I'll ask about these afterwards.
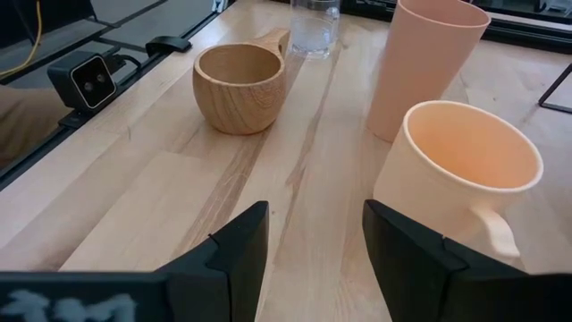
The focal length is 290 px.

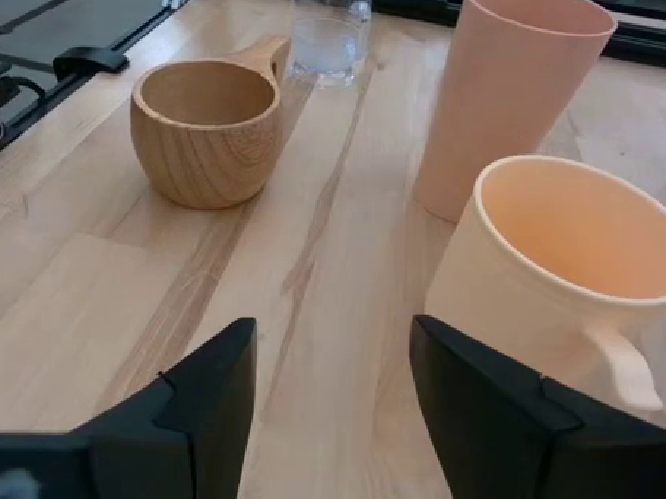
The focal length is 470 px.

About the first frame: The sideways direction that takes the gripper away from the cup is left.
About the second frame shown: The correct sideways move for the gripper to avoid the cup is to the left.
